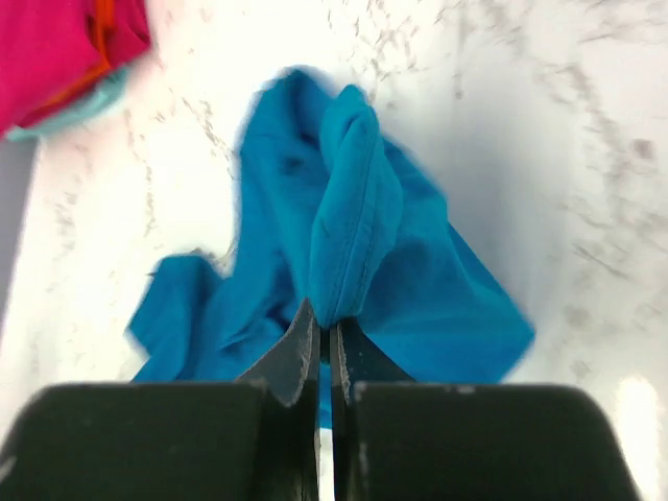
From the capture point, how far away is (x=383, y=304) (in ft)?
0.672

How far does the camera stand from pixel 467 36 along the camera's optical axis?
0.300 m

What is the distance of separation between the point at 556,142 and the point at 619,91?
4.5 centimetres

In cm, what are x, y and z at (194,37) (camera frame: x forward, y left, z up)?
(44.9, 15.3, 23.8)

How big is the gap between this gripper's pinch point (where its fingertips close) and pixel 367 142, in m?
0.067

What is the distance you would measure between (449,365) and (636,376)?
10.2cm

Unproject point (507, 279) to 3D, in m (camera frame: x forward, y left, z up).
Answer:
(0.262, -0.113, -0.018)

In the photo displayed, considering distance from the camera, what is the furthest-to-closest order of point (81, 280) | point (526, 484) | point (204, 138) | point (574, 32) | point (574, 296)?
1. point (81, 280)
2. point (204, 138)
3. point (574, 32)
4. point (574, 296)
5. point (526, 484)

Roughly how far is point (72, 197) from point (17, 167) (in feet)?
0.524

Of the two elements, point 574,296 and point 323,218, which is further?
point 574,296

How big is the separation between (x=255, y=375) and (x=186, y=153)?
0.391 meters

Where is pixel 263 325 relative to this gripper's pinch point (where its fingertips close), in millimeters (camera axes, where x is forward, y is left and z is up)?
(178, 53, -38)

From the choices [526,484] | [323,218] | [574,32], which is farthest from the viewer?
[574,32]

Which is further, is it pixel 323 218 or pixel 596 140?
pixel 596 140

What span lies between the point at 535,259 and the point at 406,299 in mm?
101

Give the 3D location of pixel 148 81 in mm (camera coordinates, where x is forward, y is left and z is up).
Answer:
(476, 216, 200)

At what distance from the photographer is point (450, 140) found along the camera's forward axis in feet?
0.963

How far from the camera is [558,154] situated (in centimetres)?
25.9

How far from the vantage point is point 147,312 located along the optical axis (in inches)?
15.50

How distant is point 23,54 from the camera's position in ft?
1.482

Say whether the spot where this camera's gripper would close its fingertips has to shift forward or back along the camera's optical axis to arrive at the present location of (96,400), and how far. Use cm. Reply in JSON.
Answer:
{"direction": "back", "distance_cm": 11.5}

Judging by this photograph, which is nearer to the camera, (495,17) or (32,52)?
(495,17)

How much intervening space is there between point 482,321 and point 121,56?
48.3 centimetres

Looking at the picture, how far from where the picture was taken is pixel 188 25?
0.457m

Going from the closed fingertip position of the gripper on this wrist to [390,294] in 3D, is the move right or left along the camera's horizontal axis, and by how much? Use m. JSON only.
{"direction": "right", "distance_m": 0.032}

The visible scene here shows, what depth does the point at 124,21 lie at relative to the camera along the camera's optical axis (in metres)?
0.462

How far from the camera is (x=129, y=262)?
17.38 inches
